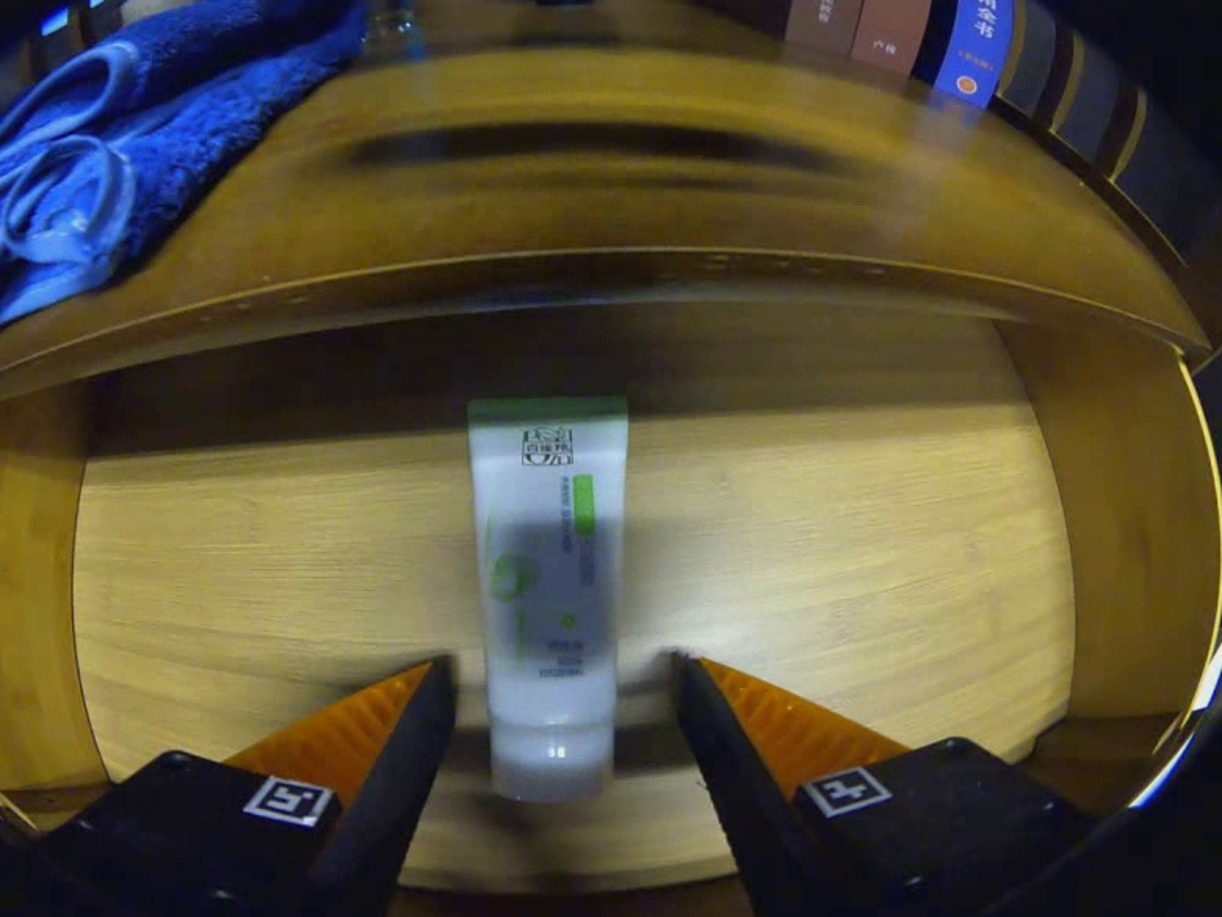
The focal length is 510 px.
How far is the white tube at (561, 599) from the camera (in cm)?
15.3
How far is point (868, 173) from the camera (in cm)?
6.8
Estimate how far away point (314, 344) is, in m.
0.194
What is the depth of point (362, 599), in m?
0.164
